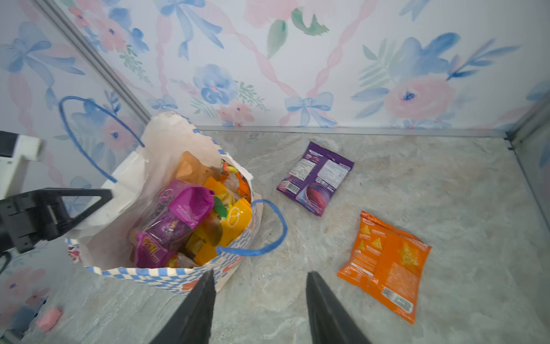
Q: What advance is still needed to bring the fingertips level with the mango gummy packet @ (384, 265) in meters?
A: approximately 0.185 m
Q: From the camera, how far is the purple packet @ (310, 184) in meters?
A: approximately 0.497 m
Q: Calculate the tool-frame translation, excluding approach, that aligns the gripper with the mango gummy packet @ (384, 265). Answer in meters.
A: right 0.238 m; down 0.223 m
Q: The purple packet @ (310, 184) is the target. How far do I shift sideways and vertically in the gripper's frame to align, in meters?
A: right 0.134 m; down 0.163 m
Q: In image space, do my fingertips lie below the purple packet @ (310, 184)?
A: yes
